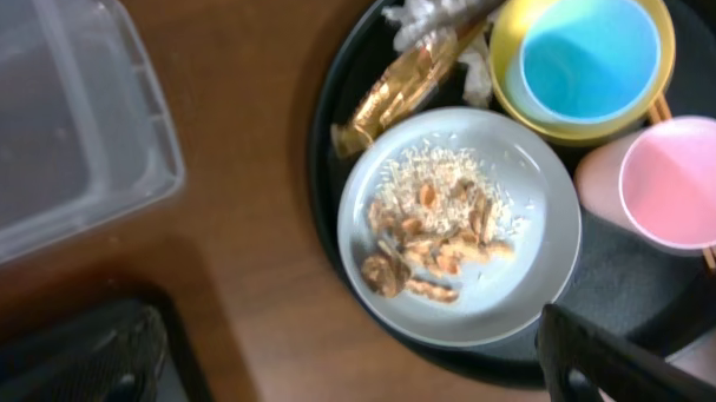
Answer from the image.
How far does the hand need to go straight ahead to be even with the black tray located at (x=645, y=291)? Use millimeters. No need to be exact. Leave out the unit.
168
In which direction and by how much should the end effector translate sideways to align with the black tray located at (x=645, y=291)? Use millimeters. No need to be exact. Leave out the unit. Count right as positive.
+234
